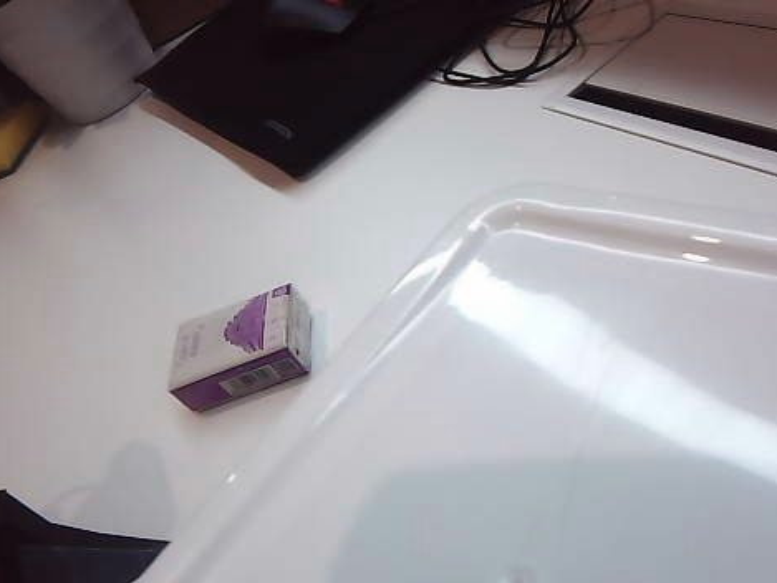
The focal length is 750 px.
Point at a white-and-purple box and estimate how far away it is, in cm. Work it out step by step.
Pixel: (249, 346)
Edges: (171, 375), (311, 323)
Size in pixels = sqrt((311 - 171)^2 + (375 - 323)^2) = 149 px
Real size: about 8.1 cm
Depth = focal length * real size / size in pixels = 750 * 8.1 / 149 = 40.8 cm
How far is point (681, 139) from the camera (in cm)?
41.5
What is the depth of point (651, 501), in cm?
28.7
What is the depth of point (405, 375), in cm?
37.6
